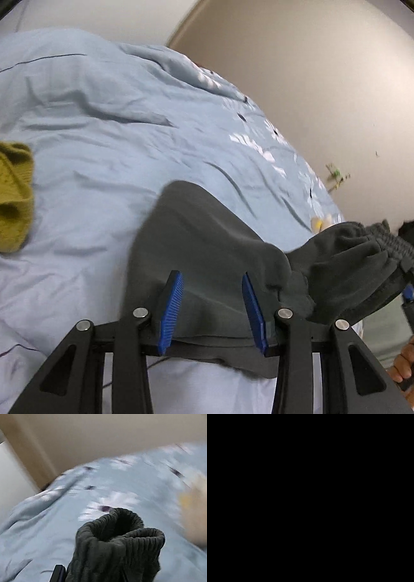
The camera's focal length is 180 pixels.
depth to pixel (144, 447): 1.9 m.
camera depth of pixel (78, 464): 2.7 m.
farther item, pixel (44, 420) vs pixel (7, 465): Pixel (44, 420).
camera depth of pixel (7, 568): 0.5 m.
